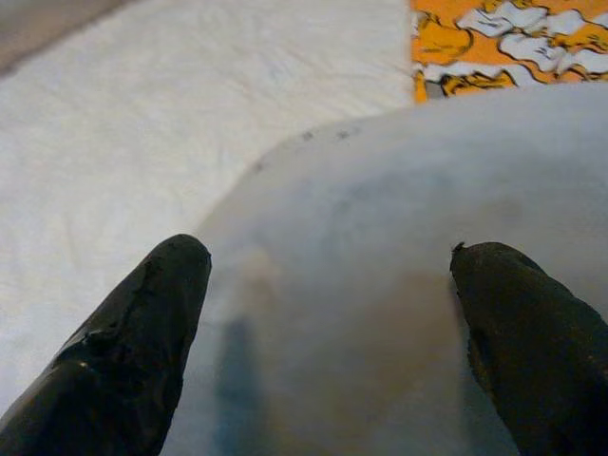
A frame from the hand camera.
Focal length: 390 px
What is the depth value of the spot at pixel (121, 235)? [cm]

36.0 cm

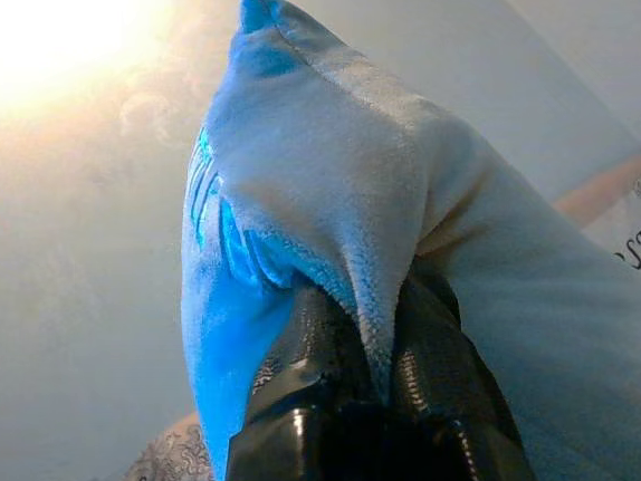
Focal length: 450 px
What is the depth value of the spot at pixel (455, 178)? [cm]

10.4 cm

